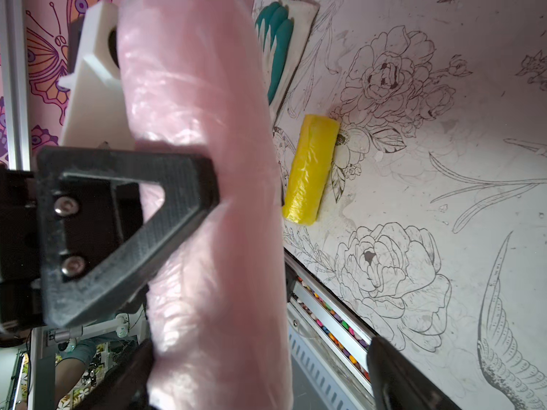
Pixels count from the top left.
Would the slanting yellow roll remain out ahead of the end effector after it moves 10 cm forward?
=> yes
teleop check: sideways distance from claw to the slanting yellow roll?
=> right: 6.3 cm
